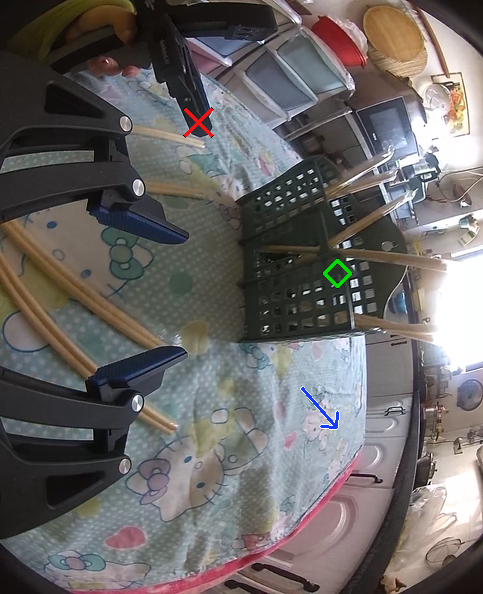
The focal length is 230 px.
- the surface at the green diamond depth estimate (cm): 16.3
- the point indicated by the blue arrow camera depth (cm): 34.4
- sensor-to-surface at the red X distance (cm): 14.5
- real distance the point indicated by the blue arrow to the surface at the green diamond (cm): 33.5
